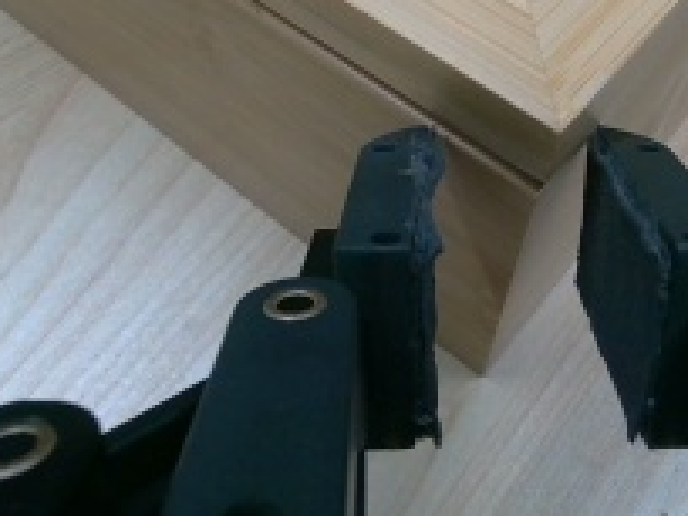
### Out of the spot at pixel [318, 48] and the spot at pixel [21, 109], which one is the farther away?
spot at pixel [21, 109]

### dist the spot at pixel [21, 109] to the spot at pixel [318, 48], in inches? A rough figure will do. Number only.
5

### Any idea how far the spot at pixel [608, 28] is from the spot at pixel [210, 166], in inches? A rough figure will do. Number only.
5

